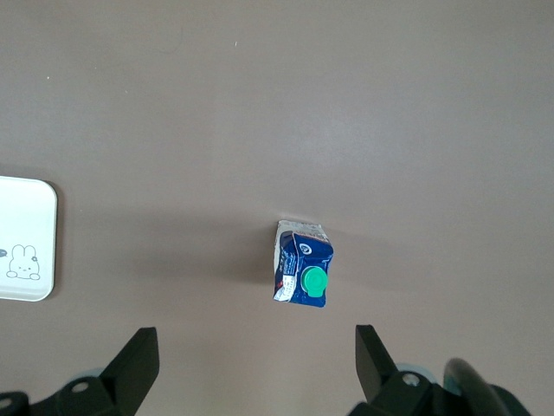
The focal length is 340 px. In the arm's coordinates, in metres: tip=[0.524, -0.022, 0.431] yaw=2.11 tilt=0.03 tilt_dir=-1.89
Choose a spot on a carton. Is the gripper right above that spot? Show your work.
Carton: pixel (302, 274)
Going straight down, the gripper lands at: (274, 219)
Offset right in the picture ≈ 0.037 m
Offset up in the picture ≈ -0.042 m
Picture right, in the arm's axes = (cos(yaw), sin(yaw)) = (cos(2.11), sin(2.11)) = (-0.513, 0.858)
Picture up, in the arm's axes = (-sin(yaw), cos(yaw)) = (-0.858, -0.513)
Move = offset right × picture right + offset up × picture up = 0.037 × (-0.513, 0.858) + (-0.042) × (-0.858, -0.513) = (0.017, 0.053) m
Target = tip + move = (0.524, -0.022) + (0.017, 0.053) = (0.541, 0.031) m
Distance to move = √(0.017² + 0.053²) = 0.056 m
Lined up (within 0.02 m)? 0.056 ≥ 0.02, so no
